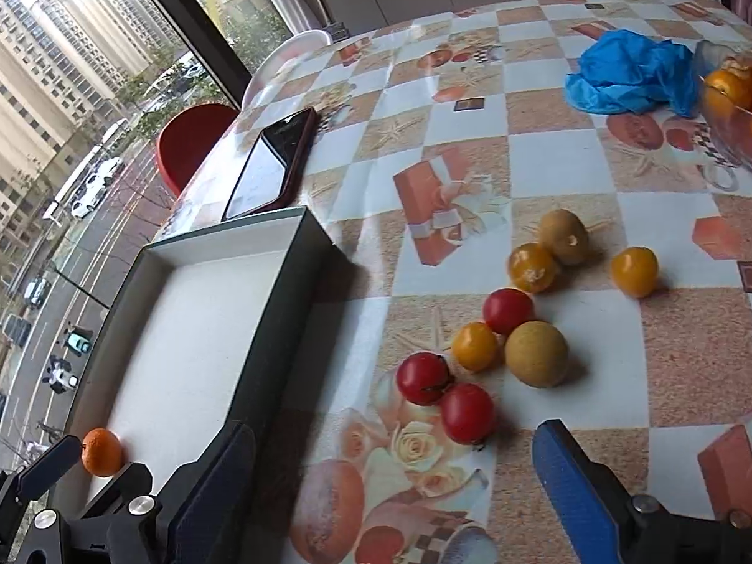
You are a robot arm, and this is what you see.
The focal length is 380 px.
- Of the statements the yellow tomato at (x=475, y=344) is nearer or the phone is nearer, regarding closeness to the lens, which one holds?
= the yellow tomato is nearer
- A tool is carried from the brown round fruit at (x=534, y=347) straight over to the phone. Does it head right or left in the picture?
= left
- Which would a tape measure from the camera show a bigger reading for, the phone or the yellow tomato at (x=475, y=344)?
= the phone
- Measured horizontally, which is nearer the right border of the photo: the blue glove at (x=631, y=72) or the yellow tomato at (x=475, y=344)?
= the blue glove
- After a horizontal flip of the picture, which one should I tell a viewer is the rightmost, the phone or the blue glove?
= the phone
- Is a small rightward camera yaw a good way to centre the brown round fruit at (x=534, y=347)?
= yes
